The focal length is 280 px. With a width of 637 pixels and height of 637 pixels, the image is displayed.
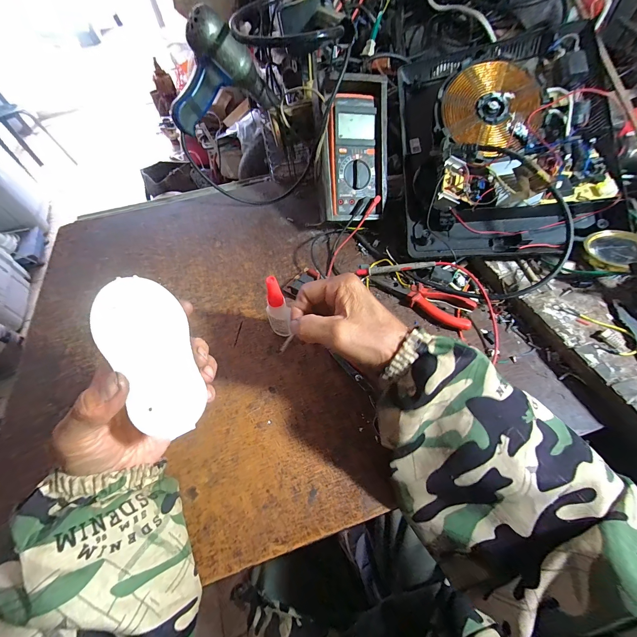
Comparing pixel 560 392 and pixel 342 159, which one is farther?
pixel 342 159

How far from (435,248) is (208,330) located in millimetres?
359

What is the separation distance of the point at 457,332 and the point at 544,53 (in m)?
0.489

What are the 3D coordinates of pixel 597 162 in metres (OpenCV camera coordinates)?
(0.409, -0.228, 0.417)

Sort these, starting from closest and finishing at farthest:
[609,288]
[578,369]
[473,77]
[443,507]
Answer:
[443,507] → [578,369] → [609,288] → [473,77]

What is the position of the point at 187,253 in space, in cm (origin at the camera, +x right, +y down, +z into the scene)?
(-22.2, -10.9, 48.1)

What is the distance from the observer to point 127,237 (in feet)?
1.651

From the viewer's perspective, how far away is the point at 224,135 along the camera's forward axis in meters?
1.789

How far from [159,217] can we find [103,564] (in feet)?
1.672

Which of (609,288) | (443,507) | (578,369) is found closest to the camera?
(443,507)

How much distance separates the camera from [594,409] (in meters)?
0.317

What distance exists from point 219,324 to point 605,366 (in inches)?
18.55

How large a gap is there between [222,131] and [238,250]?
1.764 meters

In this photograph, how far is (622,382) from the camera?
1.012 ft

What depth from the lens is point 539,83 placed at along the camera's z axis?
17.34 inches

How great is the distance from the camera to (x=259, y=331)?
1.284 ft

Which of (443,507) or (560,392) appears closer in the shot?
(443,507)

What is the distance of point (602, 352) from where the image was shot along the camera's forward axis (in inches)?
13.03

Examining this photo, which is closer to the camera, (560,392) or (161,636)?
(161,636)

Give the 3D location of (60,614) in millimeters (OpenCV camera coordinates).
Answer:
(-164, 188, 180)

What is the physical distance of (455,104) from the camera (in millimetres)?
437

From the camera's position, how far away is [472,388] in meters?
0.233

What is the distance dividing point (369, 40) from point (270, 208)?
1.249 feet
